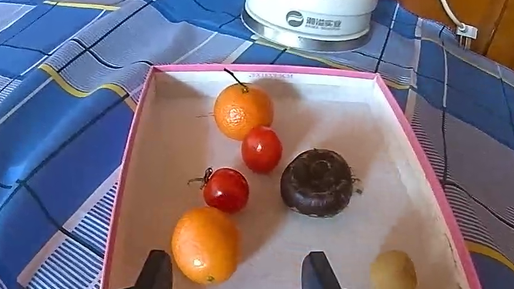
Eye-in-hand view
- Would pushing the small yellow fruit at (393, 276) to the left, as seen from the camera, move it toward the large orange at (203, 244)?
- yes
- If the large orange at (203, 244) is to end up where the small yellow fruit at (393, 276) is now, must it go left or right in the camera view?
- right
